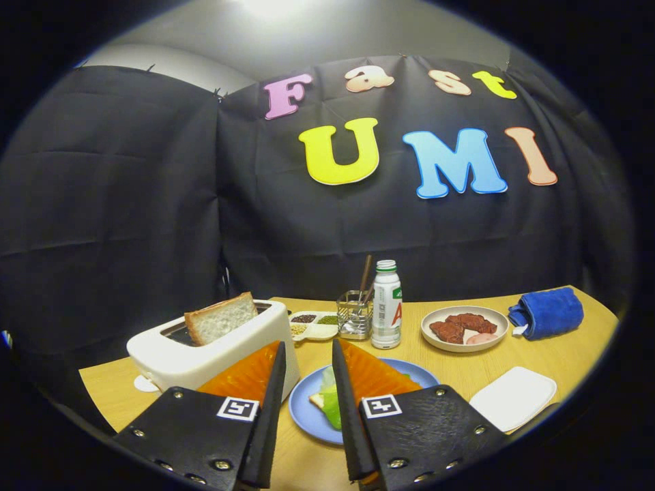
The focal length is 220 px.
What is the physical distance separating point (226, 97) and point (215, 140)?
15.70 inches

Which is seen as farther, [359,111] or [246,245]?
[246,245]

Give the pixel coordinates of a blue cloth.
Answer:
(547, 312)

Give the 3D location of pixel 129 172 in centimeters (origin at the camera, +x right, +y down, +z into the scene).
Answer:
(-76.3, -34.5, 56.8)

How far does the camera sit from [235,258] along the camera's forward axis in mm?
954

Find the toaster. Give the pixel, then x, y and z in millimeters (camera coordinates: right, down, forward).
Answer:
[195, 358], at (-112, 112, 144)

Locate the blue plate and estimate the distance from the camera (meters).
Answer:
[304,417], 0.204 meters

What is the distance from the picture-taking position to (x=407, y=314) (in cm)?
56.1

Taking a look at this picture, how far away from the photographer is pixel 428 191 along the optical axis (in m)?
0.68

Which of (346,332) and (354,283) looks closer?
(346,332)

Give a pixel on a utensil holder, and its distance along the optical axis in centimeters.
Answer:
(354, 315), 46.1 centimeters

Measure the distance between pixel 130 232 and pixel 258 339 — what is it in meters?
0.77

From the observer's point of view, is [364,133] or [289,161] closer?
[364,133]

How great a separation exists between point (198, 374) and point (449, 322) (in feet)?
1.65

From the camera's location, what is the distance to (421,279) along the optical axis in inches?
27.30

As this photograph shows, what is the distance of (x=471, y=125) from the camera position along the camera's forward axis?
0.58 meters

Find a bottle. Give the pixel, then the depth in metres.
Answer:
(386, 305), 0.391 metres

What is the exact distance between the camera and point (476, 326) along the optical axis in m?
0.38

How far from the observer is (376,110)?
0.72 metres

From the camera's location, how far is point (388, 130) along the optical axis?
0.71 meters

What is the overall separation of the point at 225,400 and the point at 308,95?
115.2 centimetres

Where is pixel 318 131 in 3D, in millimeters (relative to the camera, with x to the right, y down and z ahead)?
(-28, -532, 795)

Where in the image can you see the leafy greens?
(332, 406)
